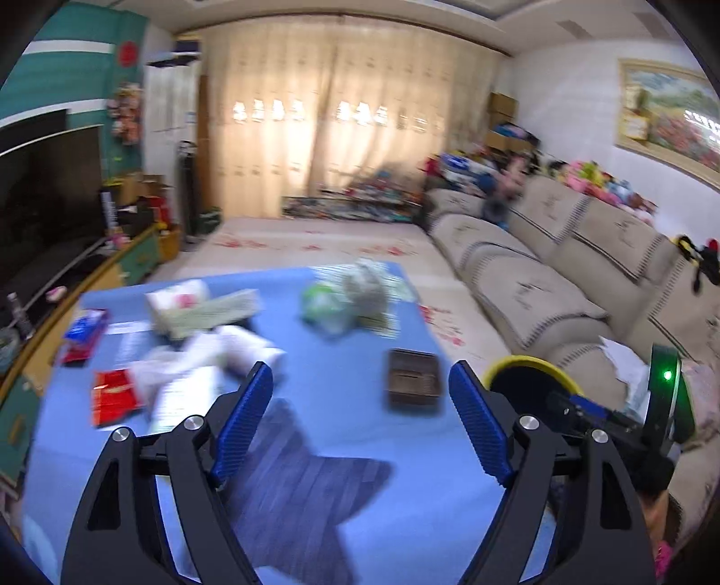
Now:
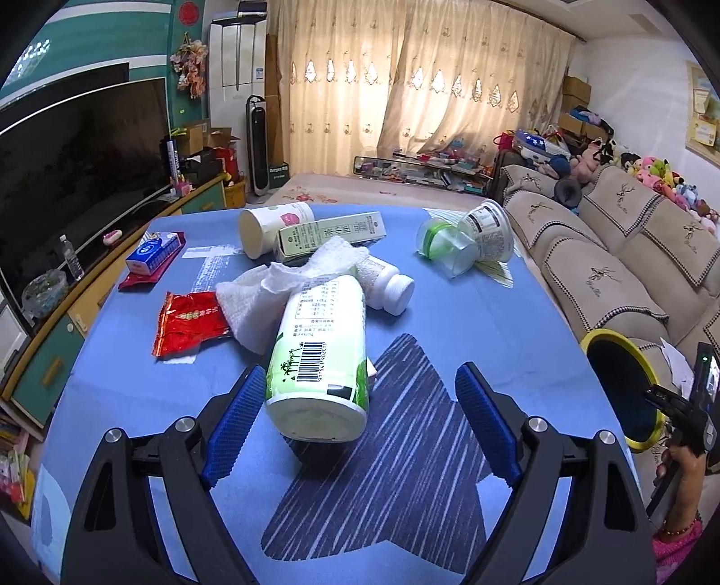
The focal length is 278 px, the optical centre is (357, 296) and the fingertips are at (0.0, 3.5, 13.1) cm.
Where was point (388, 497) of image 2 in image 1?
[261, 534]
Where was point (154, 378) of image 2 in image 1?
[94, 442]
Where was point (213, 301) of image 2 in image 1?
[131, 378]
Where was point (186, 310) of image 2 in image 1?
[113, 385]
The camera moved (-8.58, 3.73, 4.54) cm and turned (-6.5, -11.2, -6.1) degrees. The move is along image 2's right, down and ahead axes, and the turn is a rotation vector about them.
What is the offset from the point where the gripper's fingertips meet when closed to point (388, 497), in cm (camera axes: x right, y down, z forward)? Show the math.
Same point in image 1: (261, 534)
Lens distortion: too large to triangulate
Depth ≈ 15.0 cm
Right of the camera ≈ 2.0 cm
Down from the camera ≈ 13.5 cm
Offset = (right, down, depth) − fingertips = (2.0, 13.5, 15.0) − (0.0, 3.5, 13.1) = (2.0, 10.0, 1.9) cm
If I closed now, would that point be between the fingertips? no
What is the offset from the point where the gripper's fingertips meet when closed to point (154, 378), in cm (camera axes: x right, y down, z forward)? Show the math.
Same point in image 1: (94, 442)
Lens distortion: too large to triangulate
Depth ≈ 19.7 cm
Right of the camera ≈ -18.8 cm
Down from the camera ≈ 7.5 cm
Offset = (right, down, depth) − fingertips = (-18.8, 7.5, 19.7) − (0.0, 3.5, 13.1) = (-18.8, 4.0, 6.6) cm
If I closed now, would that point be between the fingertips? no
